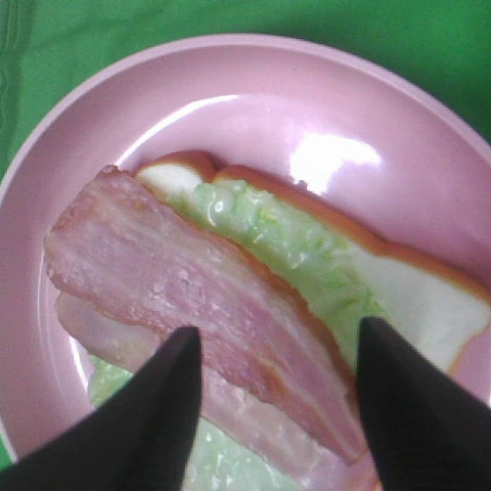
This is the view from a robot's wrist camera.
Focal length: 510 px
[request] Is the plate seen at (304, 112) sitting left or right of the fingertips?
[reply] Right
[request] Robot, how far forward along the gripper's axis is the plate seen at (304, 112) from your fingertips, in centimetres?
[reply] Approx. 7.5 centimetres
